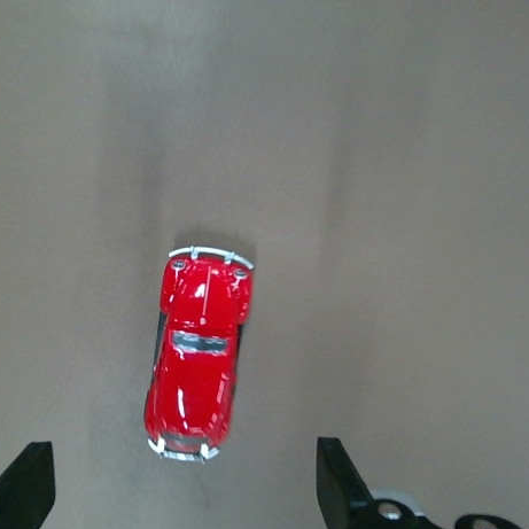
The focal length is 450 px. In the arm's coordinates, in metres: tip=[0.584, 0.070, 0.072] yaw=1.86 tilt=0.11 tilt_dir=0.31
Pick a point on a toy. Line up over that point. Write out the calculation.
Toy: at (195, 362)
Where the gripper would land: (194, 385)
Gap right in the picture ≈ 0.001 m
Gap up in the picture ≈ 0.012 m
Picture right, in the arm's axes = (cos(yaw), sin(yaw)) = (cos(1.86), sin(1.86)) = (-0.285, 0.958)
Picture up, in the arm's axes = (-sin(yaw), cos(yaw)) = (-0.958, -0.285)
Move = gap right * picture right + gap up * picture up = 0.001 * (-0.285, 0.958) + 0.012 * (-0.958, -0.285) = (-0.012, -0.002) m
New position = tip + move = (0.584, 0.070) + (-0.012, -0.002) = (0.572, 0.068) m
Distance to move = sqrt((-0.012)^2 + (-0.002)^2) = 0.012 m
Already lined up (within 0.02 m)? 0.012 < 0.02, so yes
